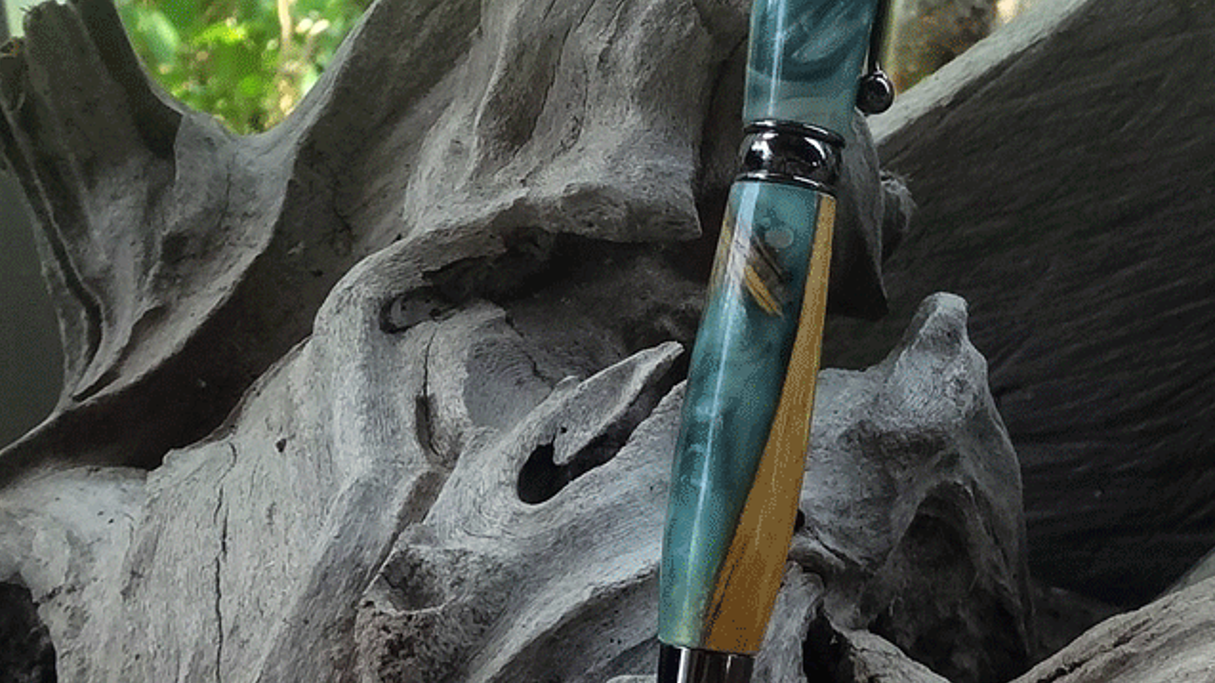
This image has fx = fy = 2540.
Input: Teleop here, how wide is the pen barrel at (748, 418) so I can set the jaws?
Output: About 1.3 centimetres.
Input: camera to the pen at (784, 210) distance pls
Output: About 25.8 centimetres.
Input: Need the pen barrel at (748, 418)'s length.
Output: About 4.7 centimetres.
